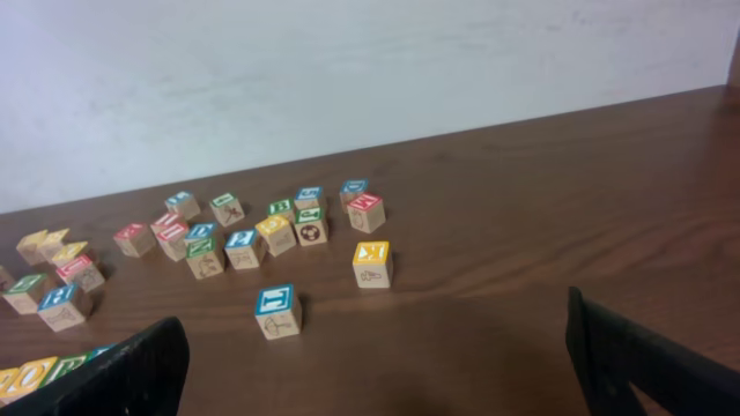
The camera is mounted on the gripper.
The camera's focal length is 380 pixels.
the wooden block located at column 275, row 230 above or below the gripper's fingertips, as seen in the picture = above
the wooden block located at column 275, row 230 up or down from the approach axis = down
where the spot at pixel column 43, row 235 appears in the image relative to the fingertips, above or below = above
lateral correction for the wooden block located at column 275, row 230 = 99 millimeters left
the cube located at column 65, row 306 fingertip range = 402 millimeters
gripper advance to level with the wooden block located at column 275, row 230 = 282 millimeters
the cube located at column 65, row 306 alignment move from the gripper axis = 295 millimeters left and 168 millimeters down
